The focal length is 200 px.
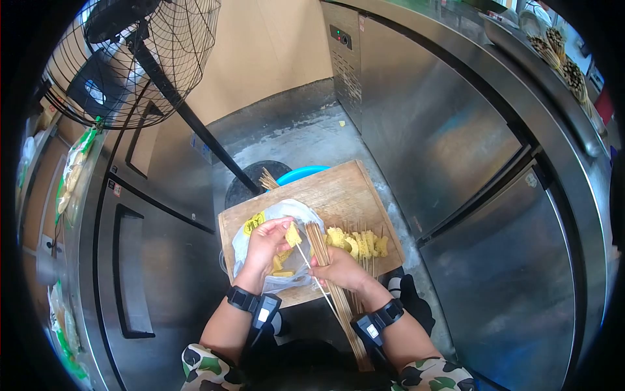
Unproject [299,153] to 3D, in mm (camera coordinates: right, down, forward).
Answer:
(-121, -269, 1121)

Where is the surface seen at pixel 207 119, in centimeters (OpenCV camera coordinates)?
(-64.4, -46.0, 94.2)

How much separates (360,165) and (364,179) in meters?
0.051

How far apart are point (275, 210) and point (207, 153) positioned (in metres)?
0.682

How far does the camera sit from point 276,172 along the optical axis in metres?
1.011

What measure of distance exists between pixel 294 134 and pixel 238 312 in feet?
3.488

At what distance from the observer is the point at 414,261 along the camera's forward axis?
31.88 inches

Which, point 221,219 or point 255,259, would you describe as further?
point 221,219

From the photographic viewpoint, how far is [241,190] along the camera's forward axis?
3.268 ft

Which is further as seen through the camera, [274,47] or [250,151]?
[250,151]

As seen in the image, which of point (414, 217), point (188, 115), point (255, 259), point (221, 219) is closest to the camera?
point (255, 259)

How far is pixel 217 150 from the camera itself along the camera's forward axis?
624 mm

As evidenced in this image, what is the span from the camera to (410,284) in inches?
20.03

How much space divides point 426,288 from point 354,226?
558 millimetres

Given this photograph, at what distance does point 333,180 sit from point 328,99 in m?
0.793

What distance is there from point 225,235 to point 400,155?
2.014 feet

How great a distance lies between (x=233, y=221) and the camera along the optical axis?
1.901 ft

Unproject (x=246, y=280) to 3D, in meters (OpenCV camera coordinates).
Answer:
(-0.127, 0.138, 0.307)

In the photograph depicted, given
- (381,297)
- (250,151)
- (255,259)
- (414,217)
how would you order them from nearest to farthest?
(381,297) < (255,259) < (414,217) < (250,151)

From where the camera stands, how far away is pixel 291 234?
1.278ft

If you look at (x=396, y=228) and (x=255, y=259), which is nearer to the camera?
(x=255, y=259)

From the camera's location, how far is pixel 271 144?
3.833 feet

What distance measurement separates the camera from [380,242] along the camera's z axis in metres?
0.467
